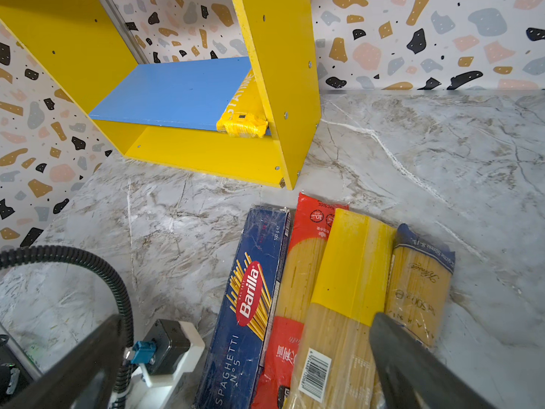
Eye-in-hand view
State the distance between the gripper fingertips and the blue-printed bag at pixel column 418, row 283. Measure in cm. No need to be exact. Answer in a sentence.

The straight-line distance between the gripper tips and the blue-printed bag at pixel column 418, row 283 is 29 centimetres.

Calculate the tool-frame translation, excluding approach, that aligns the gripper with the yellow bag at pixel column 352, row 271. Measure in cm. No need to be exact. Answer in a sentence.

Move the gripper 14 centimetres to the right and 15 centimetres down.

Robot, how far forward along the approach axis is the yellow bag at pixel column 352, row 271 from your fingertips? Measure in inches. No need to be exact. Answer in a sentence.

Only counting the approach direction, the yellow bag at pixel column 352, row 271 is forward of the fingertip plane by 7 inches.

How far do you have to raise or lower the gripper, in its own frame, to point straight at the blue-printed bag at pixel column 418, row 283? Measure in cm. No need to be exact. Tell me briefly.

Go 14 centimetres down.

